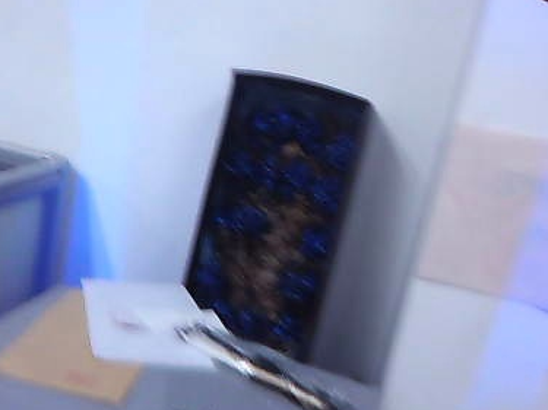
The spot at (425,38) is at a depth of 1017 millimeters.
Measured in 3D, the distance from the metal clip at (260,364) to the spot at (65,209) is 555 millimeters.
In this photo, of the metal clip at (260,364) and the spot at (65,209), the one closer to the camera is the metal clip at (260,364).
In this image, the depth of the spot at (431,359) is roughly 925 millimeters.
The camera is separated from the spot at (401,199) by 1076 millimeters.
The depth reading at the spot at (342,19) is 1037 millimeters.
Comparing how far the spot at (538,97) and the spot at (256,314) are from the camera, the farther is the spot at (256,314).
